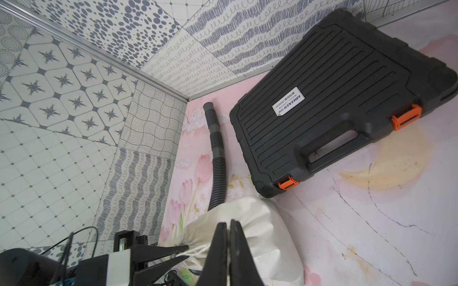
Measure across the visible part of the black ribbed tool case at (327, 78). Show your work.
Real span ≈ 27.6 cm
Edge pixels: (304, 36), (364, 145)
Span in pixels = √((364 − 304)² + (145 − 36)²) = 124 px
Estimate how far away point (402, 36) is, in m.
0.329
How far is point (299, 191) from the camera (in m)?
0.387
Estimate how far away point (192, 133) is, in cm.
79.5
